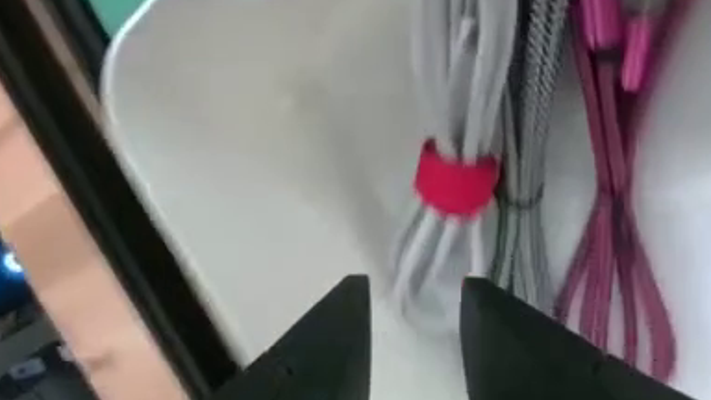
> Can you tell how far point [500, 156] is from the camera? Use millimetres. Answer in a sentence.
The range from the camera to point [500, 156] is 163 millimetres.
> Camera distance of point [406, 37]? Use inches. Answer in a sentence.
The z-distance from the camera to point [406, 37] is 7.2 inches.
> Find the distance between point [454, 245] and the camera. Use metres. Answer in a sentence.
The range from the camera to point [454, 245] is 0.178 metres.
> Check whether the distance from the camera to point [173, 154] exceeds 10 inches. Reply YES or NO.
NO
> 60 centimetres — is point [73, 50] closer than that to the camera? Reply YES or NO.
YES
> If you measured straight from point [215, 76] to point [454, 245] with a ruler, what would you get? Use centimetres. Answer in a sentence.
Going straight from point [215, 76] to point [454, 245] covers 8.3 centimetres.
